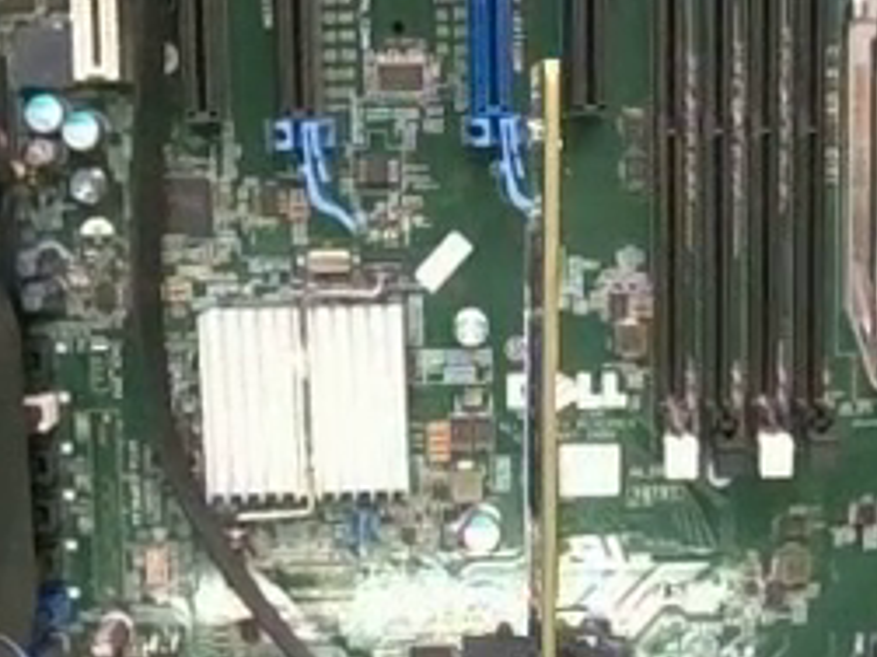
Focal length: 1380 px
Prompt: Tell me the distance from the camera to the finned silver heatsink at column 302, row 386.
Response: Its depth is about 30 centimeters.

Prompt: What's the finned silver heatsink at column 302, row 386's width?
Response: It's about 4 centimeters across.

